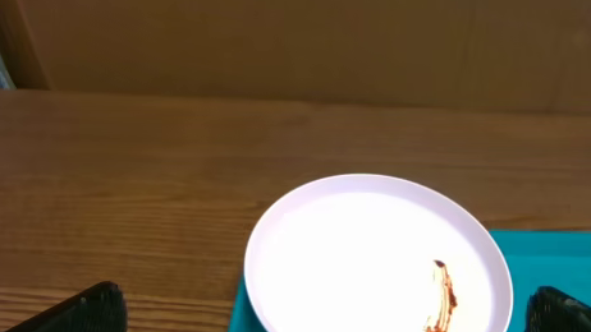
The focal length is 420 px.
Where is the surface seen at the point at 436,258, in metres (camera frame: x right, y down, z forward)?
(0.109, 0.072, 0.314)

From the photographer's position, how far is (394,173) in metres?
0.450

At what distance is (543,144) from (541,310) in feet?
1.620

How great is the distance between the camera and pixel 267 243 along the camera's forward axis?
12.30 inches

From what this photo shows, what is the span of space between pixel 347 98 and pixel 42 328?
1.866 feet

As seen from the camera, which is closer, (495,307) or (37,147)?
(495,307)

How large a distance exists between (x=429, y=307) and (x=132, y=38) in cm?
55.9

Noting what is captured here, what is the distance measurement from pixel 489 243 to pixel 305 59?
0.382 m

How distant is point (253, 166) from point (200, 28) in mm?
254

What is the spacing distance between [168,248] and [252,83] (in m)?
0.337

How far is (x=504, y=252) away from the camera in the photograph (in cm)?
33.6

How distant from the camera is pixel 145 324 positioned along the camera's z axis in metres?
0.291

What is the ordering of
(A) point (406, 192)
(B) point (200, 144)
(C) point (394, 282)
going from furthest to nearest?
(B) point (200, 144)
(A) point (406, 192)
(C) point (394, 282)

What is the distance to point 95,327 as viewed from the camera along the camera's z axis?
0.286ft

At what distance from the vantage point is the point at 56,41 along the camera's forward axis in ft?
2.144

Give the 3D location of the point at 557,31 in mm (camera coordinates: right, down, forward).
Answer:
(347, -179, 519)

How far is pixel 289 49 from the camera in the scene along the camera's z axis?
23.13 inches

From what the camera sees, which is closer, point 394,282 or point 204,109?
point 394,282

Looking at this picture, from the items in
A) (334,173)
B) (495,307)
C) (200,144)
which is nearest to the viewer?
(495,307)

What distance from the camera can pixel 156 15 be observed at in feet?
1.972

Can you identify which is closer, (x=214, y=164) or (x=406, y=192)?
(x=406, y=192)

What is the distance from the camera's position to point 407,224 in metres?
0.340

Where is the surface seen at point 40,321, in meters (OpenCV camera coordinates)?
(-0.044, 0.027, 0.076)
